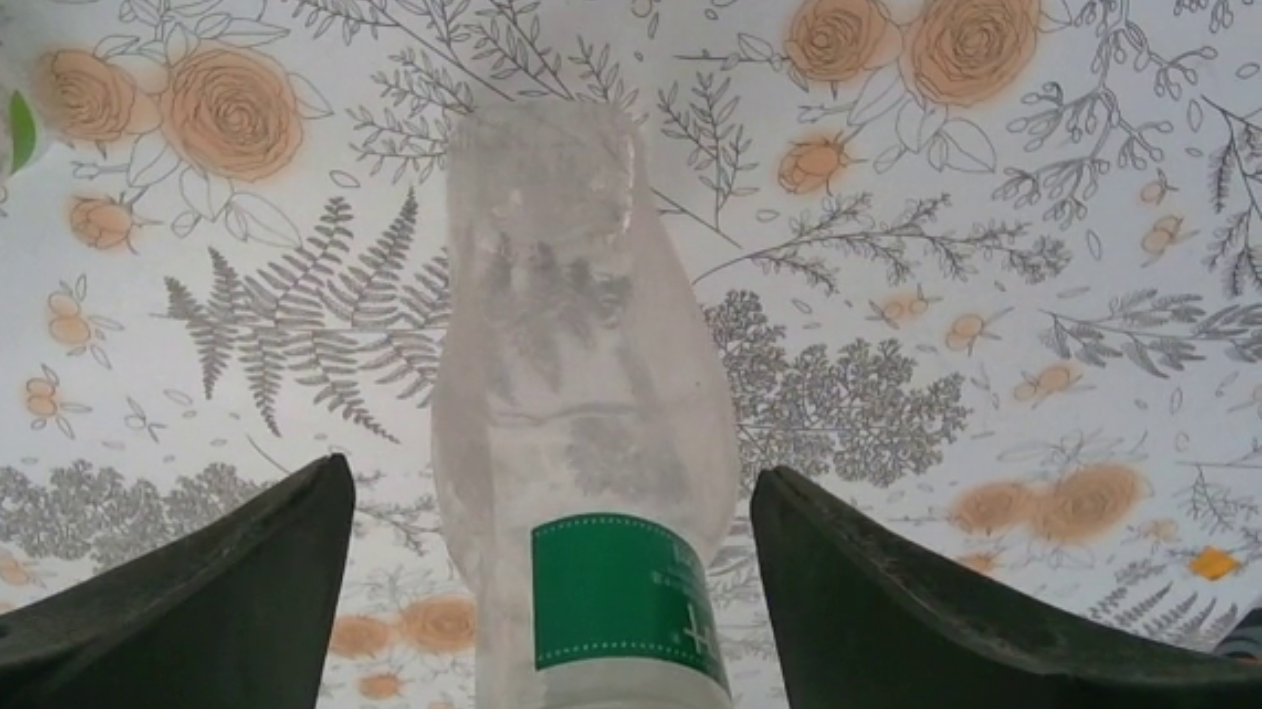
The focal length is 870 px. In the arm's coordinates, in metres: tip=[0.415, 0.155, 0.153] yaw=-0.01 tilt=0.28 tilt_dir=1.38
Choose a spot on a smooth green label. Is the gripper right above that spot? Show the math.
Smooth green label: at (626, 597)
Going straight down, the gripper lands at: (533, 188)
Offset right in the picture: about 0.008 m
Offset up in the picture: about 0.012 m (as if seen from straight overhead; perspective puts the point's pixel below the landing spot)
Picture right, in the arm's axes = (cos(yaw), sin(yaw)) = (cos(-0.01), sin(-0.01)) = (1.000, -0.010)
Picture up, in the arm's axes = (-sin(yaw), cos(yaw)) = (0.010, 1.000)
Move = offset right * picture right + offset up * picture up = 0.008 * (1.000, -0.010) + 0.012 * (0.010, 1.000) = (0.008, 0.012) m
Target = tip + move = (0.415, 0.155) + (0.008, 0.012) = (0.423, 0.167) m
Length of the move = sqrt(0.008^2 + 0.012^2) = 0.014 m
Lined up (within 0.02 m)? 0.014 < 0.02, so yes
